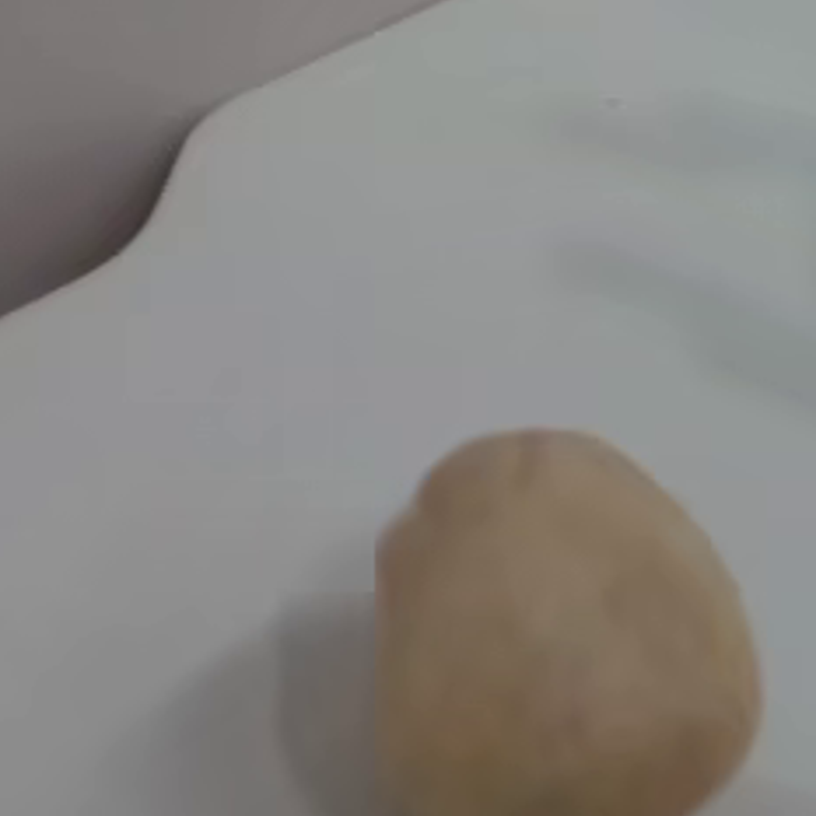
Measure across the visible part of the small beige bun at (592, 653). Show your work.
Physical size ≈ 5.4 cm
Edge pixels: (376, 653), (754, 653)
Size in pixels = 754 - 376 = 378 px
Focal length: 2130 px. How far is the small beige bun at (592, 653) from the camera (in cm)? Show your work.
Depth = focal length · physical size / size in pixels = 2130 · 5.4 / 378 = 30.4 cm
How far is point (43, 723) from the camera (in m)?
0.33
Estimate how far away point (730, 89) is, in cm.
49.1
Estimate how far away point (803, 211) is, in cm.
46.0
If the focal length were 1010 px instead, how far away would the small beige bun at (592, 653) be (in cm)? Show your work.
Depth = focal length · physical size / size in pixels = 1010 · 5.4 / 378 = 14.4 cm
